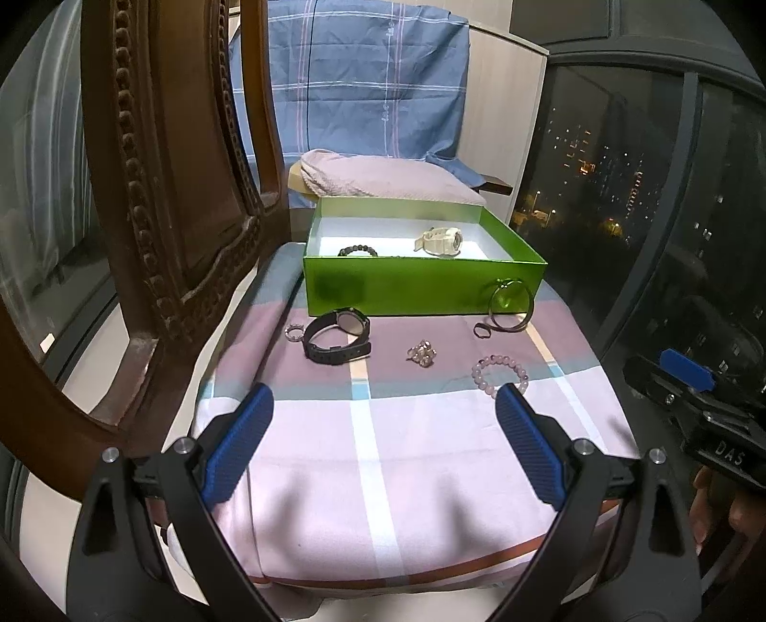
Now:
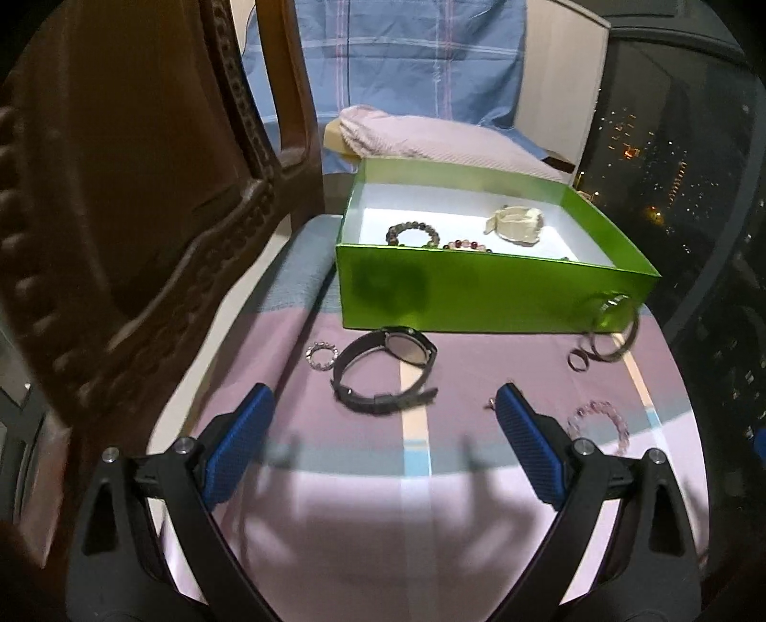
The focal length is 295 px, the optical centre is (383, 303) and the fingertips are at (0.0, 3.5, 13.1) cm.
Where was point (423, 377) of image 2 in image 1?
[361, 337]
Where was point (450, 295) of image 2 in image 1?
[383, 293]
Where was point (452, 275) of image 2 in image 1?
[385, 279]
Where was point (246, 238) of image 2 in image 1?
[246, 254]
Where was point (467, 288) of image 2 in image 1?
[396, 287]
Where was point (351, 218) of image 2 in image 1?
[311, 244]
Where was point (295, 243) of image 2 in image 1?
[272, 263]
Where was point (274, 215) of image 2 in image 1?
[260, 240]
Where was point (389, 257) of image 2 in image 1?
[341, 266]
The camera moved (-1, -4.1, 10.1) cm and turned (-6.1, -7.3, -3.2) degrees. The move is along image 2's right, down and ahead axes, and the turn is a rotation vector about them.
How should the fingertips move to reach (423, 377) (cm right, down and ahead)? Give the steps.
Same point in image 1: (361, 337)
Lens distortion: small
With the camera's turn undone = (361, 337) rotated by (6.1, 7.3, 3.2) degrees = (398, 305)
Disparity in y = 305 − 377 = -72 px
Pixels from centre = 305 − 303 = 2 px
Depth = (focal length × move down − pixels from centre × move ahead) / disparity = (295 × (-4.1) − 2 × 10.1) / (-72) = (-1209.5 − 20.2) / (-72) = -1229.7 / (-72) = 17.1 cm
Right of the camera = (x − centre x) × depth / focal length = (423 − 383) × 17.1 / 295 = 2.3 cm
Down from the camera = (y − centre y) × depth / focal length = (377 − 303) × 17.1 / 295 = 4.3 cm
Offset = (right, down, depth) − fingertips = (2.3, 4.3, 17.1) − (0.0, 3.5, 13.1) = (2.3, 0.8, 4.0) cm
Is that point where the fingertips would close? no
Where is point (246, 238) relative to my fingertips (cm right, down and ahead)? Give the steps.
Same point in image 1: (246, 254)
Lens distortion: too large to triangulate
Depth by eye ≈ 16.2 cm
Right of the camera ≈ -8.3 cm
Down from the camera ≈ -3.9 cm
Offset = (right, down, depth) − fingertips = (-8.3, -3.9, 16.2) − (0.0, 3.5, 13.1) = (-8.3, -7.4, 3.1) cm
Is that point where the fingertips would close? no
